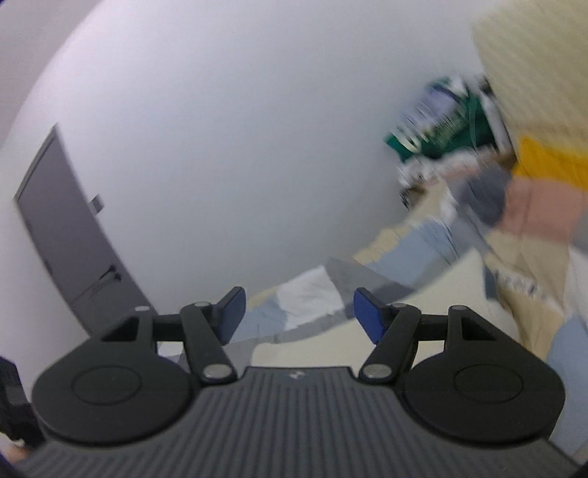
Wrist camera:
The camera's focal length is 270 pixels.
Q: Compare the depth of the grey door located at (70, 228) and the surface at (404, 324). Which is farther? Tell me briefly.
A: That's the grey door located at (70, 228).
Q: Estimate how far the surface at (193, 21) lies from the grey door located at (70, 228) in the physical scene. (in feet) Tell me briefly.
A: Roughly 5 ft in a straight line.
Q: Which of these is closer to the viewer: the surface at (125, 301) or the surface at (139, 57)? Tell me briefly.
A: Going with the surface at (139, 57).
Q: What's the range from the camera to the surface at (241, 52)? (in feet) Tell me briefly.
A: About 4 ft from the camera.
Q: What is the distance between the camera and the surface at (246, 224)? (in feet) Tell me briefly.
A: It's roughly 4 ft from the lens.
